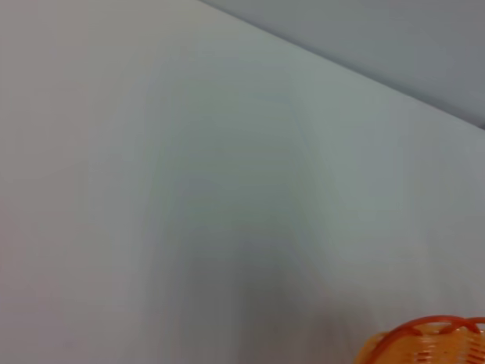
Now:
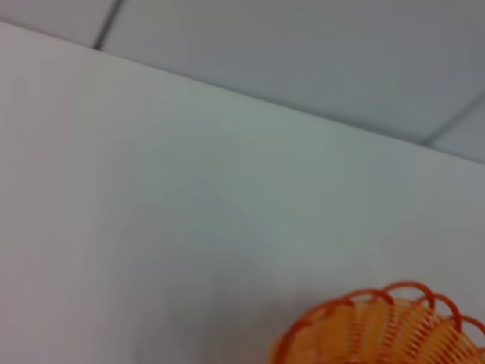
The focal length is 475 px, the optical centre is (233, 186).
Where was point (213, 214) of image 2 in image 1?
[226, 167]
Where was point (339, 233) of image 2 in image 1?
[362, 205]
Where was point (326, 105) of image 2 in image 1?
[374, 62]
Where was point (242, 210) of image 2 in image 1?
[259, 167]
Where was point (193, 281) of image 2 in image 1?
[192, 236]
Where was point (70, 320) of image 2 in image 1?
[53, 260]
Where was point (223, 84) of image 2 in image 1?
[262, 24]
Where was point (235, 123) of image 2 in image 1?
[267, 70]
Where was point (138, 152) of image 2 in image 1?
[155, 89]
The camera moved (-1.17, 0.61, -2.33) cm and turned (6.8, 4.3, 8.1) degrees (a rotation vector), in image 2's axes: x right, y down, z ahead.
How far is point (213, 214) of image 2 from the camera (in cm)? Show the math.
Same point in image 1: (226, 167)
Lens distortion: small
Corrected for the turn = (226, 167) rotated by (-6.8, -4.3, -8.1) degrees = (192, 227)
Disparity in x = 192 - 213 = -21 px
Pixels from centre = 192 - 233 = -41 px
Depth = (focal length · move right - pixels from centre · move ahead) / disparity = (475 · (-1.17) - (-41) · (-2.33)) / (-21) = (-555.75 - 95.53) / (-21) = -651.28 / (-21) = 31.0 cm
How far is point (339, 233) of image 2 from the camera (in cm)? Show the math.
Same point in image 1: (362, 205)
Lens distortion: small
Corrected for the turn = (362, 205) rotated by (-6.8, -4.3, -8.1) degrees = (331, 245)
Disparity in y = 245 - 233 = 12 px
Pixels from centre = 245 - 186 = 59 px
Depth = (focal length · move down - pixels from centre · move ahead) / disparity = (475 · 0.61 - 59 · (-2.33)) / 12 = (289.75 - (-137.47)) / 12 = 427.22 / 12 = 35.6 cm
